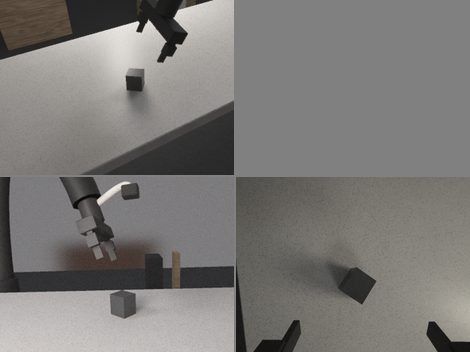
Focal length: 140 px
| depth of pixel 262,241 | 21.0 cm |
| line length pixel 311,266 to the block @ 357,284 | 8.2 cm |
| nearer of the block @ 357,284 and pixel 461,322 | The block @ 357,284 |
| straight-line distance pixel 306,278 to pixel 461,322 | 30.3 cm |
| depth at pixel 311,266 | 22.2 cm |
